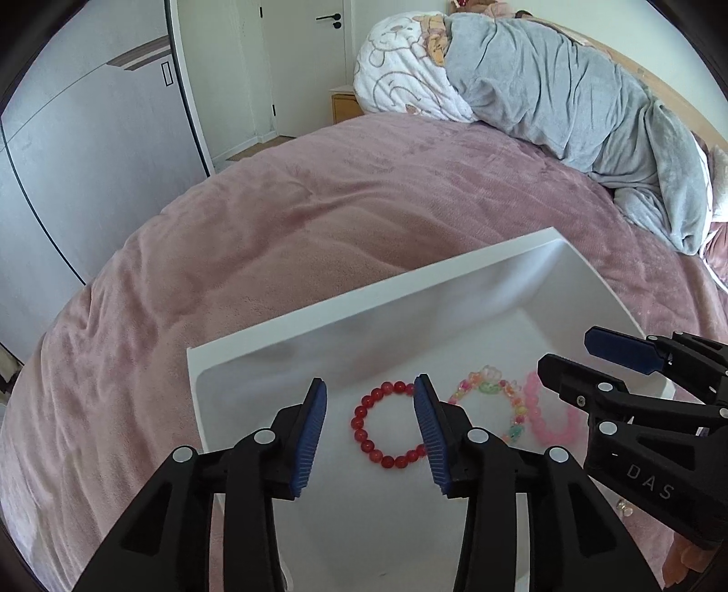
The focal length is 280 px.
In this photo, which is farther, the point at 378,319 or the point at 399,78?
the point at 399,78

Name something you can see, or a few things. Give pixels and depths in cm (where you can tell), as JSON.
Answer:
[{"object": "small pale trinket", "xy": [624, 508]}, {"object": "white pillow", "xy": [401, 78], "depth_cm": 52.6}, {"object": "white tray", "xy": [364, 310], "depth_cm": 14.4}, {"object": "rumpled grey duvet", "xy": [569, 100]}]

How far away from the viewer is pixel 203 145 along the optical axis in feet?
3.641

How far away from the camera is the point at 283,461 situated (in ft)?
0.229

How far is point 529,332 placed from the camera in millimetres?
252

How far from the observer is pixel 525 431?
0.640 feet

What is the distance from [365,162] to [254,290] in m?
0.290

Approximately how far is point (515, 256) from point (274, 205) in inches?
11.25

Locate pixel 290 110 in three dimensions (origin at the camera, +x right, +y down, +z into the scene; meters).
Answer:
(-0.602, -1.592, 1.704)

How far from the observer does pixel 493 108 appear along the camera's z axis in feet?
1.714

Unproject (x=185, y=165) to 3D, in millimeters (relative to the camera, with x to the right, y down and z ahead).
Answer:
(-958, -790, 1093)

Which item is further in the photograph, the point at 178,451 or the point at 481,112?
the point at 481,112

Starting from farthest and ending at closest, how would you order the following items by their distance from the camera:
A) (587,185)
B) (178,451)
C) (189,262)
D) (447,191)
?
(587,185)
(447,191)
(189,262)
(178,451)

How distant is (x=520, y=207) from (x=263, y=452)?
1.542 feet

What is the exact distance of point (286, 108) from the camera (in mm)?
1705

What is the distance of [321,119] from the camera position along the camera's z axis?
1.644m

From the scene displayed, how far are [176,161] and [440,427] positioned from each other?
160.9cm

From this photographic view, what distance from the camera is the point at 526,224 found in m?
0.359
